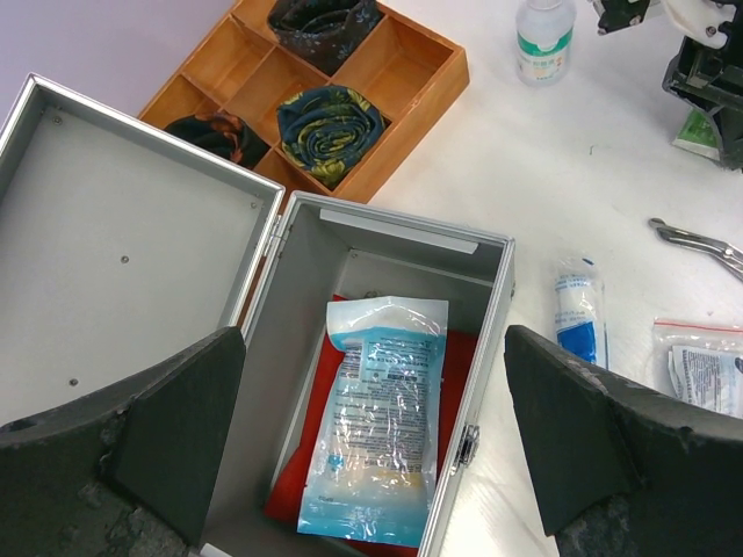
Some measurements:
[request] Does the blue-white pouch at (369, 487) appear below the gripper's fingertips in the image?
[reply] yes
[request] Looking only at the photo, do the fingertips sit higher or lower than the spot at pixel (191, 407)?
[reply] higher
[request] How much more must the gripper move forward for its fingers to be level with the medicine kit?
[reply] around 13.7 cm
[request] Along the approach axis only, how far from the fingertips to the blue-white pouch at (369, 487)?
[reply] around 0.8 cm
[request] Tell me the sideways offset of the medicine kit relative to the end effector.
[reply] left 15.9 cm
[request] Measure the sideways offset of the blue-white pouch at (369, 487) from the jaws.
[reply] left 0.4 cm
